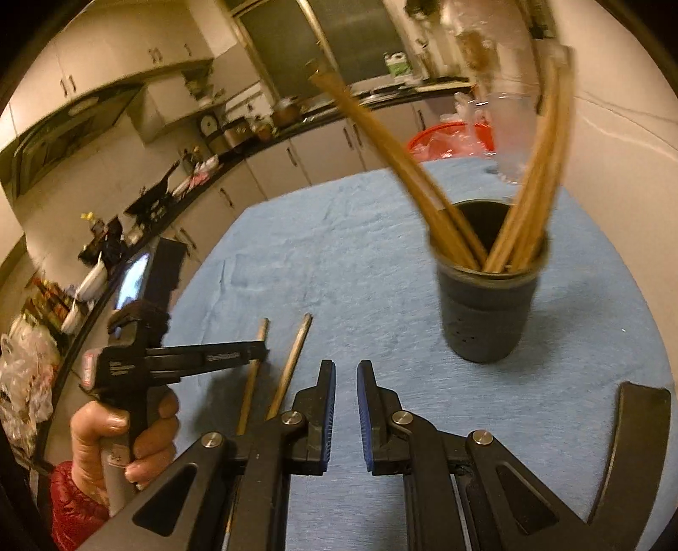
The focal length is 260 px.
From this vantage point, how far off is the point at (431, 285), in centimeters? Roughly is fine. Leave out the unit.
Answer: 26
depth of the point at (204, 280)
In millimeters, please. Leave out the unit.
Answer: 452
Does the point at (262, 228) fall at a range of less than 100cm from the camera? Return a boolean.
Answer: True
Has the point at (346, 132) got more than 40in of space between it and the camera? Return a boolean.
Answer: True
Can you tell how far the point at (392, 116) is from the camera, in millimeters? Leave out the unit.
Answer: 1115
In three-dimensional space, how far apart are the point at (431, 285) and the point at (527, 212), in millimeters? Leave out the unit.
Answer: 143
